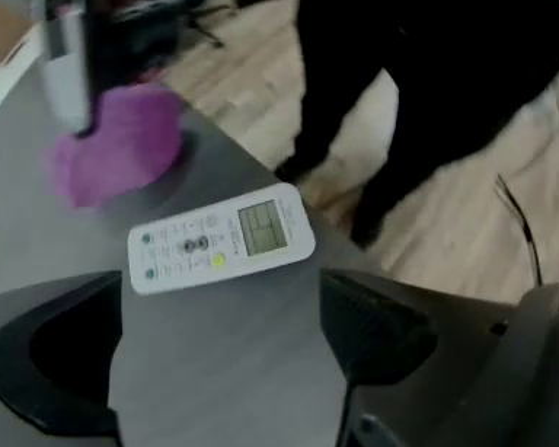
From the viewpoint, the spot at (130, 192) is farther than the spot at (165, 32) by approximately 2.5 inches.
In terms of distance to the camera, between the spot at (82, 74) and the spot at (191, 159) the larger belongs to the spot at (191, 159).
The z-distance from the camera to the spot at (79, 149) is 3.7 inches.
